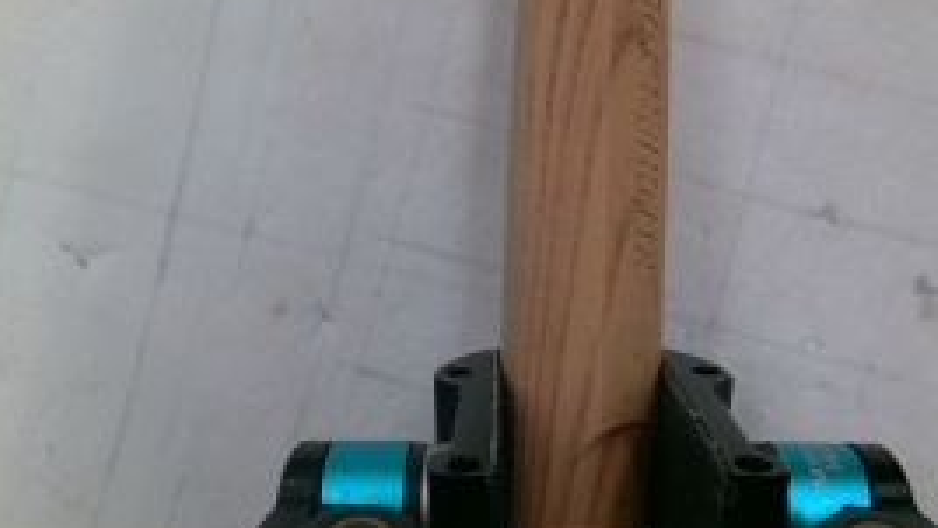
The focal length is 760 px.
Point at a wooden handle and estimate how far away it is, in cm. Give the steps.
Location: (589, 173)
Edge pixels: (509, 248), (663, 253)
Size in pixels = √((663 − 509)² + (253 − 248)²) = 154 px
Real size ≈ 1.7 cm
Depth = focal length × real size / size in pixels = 760 × 1.7 / 154 = 8.4 cm
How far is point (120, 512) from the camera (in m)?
0.11
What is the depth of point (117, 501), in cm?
11.1
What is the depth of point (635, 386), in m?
0.08
